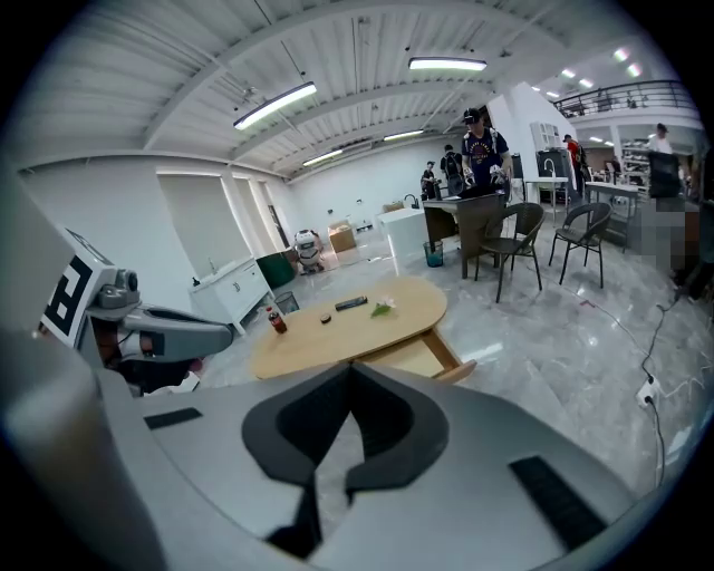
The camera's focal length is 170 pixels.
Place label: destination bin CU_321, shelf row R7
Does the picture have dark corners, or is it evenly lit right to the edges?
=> The corners are black, as the wide, curved view of the lens doesn't fill the frame.
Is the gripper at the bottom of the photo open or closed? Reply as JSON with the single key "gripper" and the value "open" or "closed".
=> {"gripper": "open"}
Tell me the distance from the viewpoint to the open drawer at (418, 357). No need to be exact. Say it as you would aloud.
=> Fifty-seven centimetres.
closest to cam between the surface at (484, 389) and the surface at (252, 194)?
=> The surface at (484, 389).
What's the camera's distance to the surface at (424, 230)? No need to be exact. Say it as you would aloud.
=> Two hundred thirty-nine centimetres.
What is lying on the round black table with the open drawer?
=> The table with the open drawer is light wood, not black, and on it are a bottle with a red label, a small dark round item, a dark oblong item and something green and pink.
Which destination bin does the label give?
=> The label gives destination bin CU_321.
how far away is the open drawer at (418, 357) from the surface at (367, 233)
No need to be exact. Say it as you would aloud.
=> Four hundred ninety-nine centimetres.
